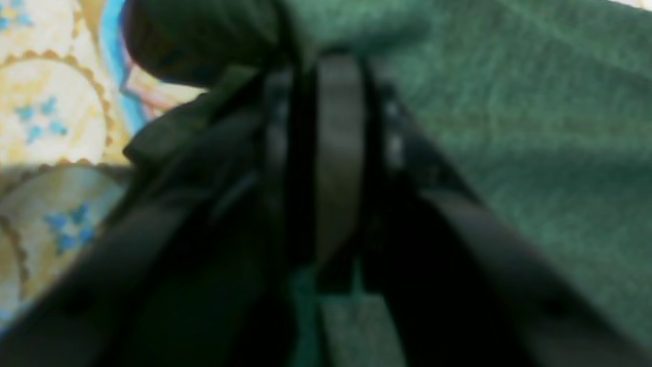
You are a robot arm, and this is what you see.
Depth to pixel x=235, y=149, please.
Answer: Its depth is about 9.1 cm.
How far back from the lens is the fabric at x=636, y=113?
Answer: Somewhere near 15.8 cm.
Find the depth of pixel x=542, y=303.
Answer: I'd estimate 6.5 cm.
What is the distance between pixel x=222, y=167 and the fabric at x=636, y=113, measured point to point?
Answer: They're about 12.8 cm apart.
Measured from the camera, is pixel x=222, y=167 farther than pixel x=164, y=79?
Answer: No
